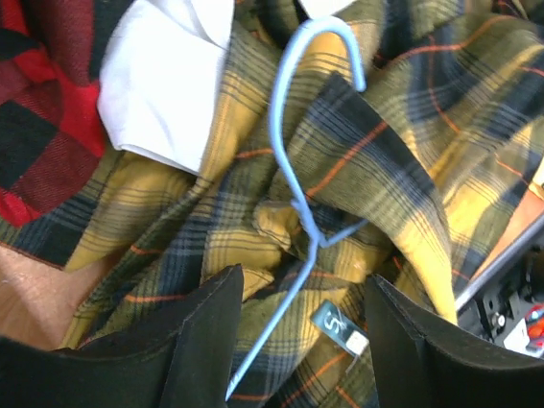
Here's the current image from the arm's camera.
Operator: How far must you still advance to be level with the white tag at x=357, y=343?
Robot: around 0.3 inches
Operator: Is 2 inches more than the distance from the fingertips to the plaid shirt at x=431, y=156? Yes or no?
Robot: no
Operator: Would you say the white tag at x=357, y=343 is left or right of the gripper?
Robot: right
